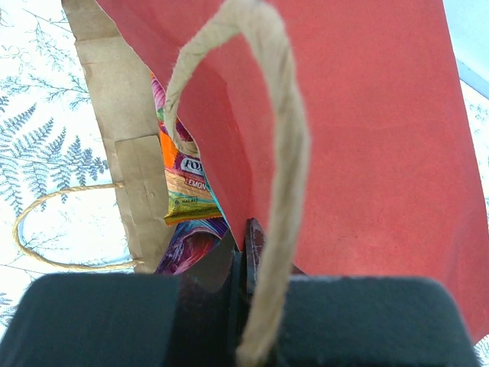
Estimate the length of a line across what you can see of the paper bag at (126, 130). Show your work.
Actual size ≈ 5.1 cm
Opposite edges: (102, 137), (156, 122)
Size in the image = √((156 - 102)² + (137 - 122)²) = 56 px
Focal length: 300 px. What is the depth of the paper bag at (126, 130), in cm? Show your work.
Depth = focal length · actual size / size in the image = 300 · 5.1 / 56 = 27.3 cm
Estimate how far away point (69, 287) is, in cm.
3.3
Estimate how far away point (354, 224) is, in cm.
28.0
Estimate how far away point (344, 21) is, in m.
0.261
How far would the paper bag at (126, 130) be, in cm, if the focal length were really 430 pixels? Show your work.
Depth = focal length · actual size / size in the image = 430 · 5.1 / 56 = 39.2 cm
